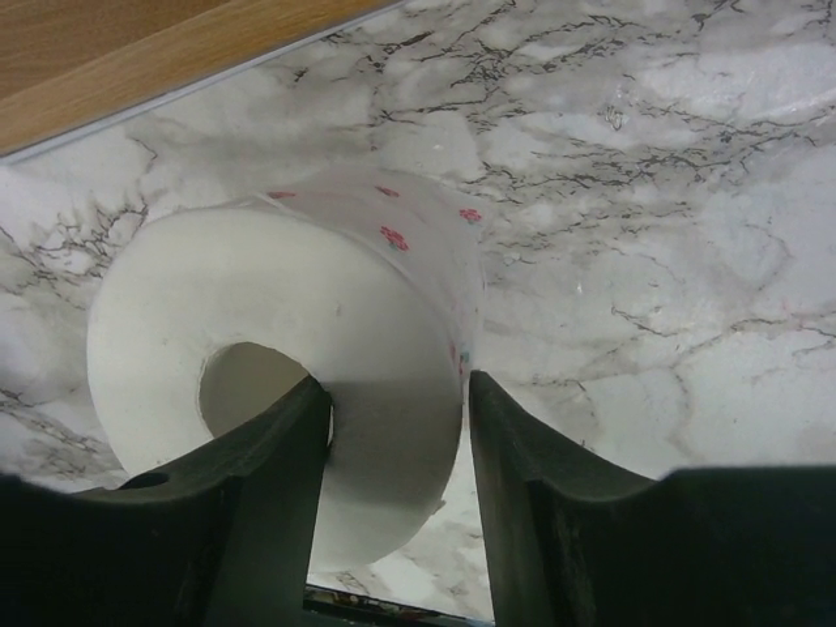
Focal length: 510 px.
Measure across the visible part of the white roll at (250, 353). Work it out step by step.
True size ≈ 10.1 cm
Opposite edges: (89, 327), (461, 389)
Apparent size = √((461 - 89)² + (389 - 327)²) = 377 px
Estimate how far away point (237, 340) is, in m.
0.13
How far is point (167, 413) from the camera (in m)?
0.14
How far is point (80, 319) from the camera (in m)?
0.28
